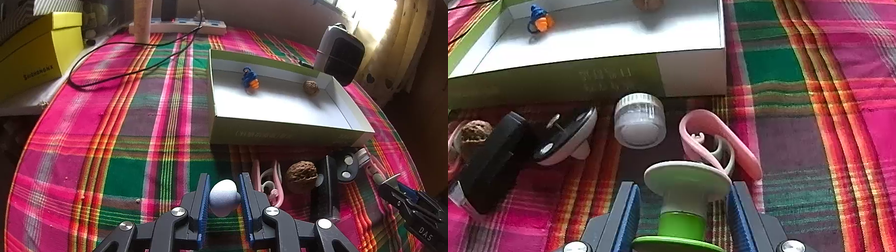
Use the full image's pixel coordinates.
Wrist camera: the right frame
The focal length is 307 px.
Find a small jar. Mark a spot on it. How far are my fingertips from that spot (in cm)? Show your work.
Where the fingertips would meet: pixel (682, 197), depth ≈ 12.9 cm
Small jar: pixel (639, 120), depth ≈ 15.2 cm
Ahead = object depth - fingertip depth = 15.2 - 12.9 = 2.3 cm
Right of the fingertips ≈ -2.1 cm
Down from the fingertips ≈ -3.3 cm
Straight-line distance = √(ahead² + right² + down²) = √(2.3² + (-2.1)² + (-3.3)²) = 4.5 cm
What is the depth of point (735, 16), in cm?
24.5
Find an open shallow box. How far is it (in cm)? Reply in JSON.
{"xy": [583, 79], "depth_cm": 18.4}
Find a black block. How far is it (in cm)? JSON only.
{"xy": [493, 163], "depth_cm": 14.6}
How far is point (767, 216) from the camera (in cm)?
9.0
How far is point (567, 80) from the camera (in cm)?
18.6
